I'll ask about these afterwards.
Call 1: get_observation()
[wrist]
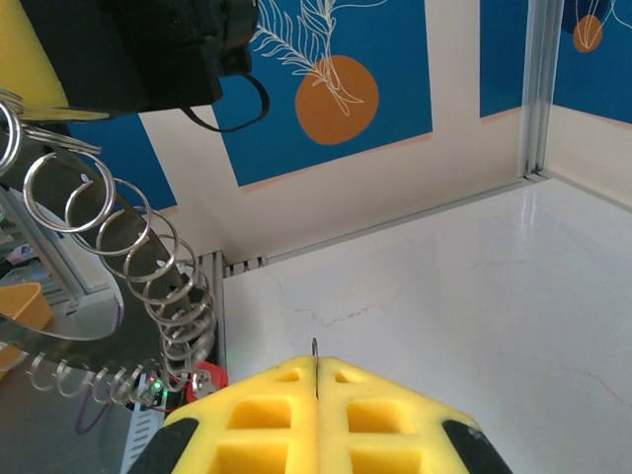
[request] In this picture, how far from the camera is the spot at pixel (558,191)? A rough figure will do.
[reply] 76 cm
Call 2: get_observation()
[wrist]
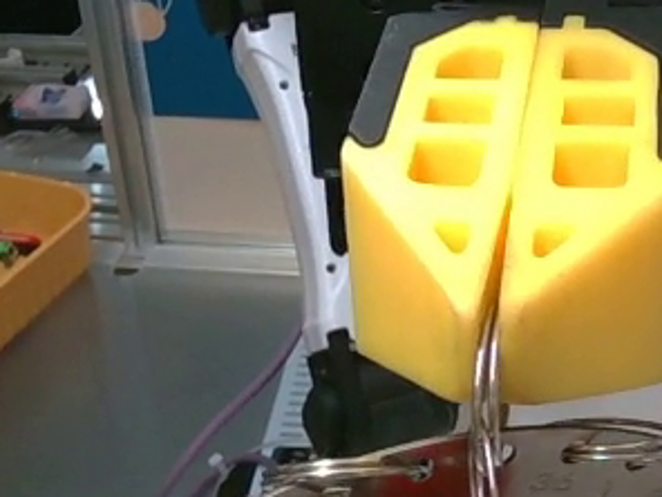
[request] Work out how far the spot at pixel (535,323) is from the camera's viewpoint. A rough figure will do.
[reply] 10 cm
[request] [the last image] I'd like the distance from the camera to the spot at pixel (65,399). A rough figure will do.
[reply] 68 cm
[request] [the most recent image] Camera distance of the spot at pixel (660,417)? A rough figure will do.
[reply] 63 cm
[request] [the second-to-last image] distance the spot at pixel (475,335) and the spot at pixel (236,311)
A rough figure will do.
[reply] 37 cm
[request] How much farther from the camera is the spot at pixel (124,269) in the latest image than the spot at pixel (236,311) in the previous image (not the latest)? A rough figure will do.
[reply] 18 cm
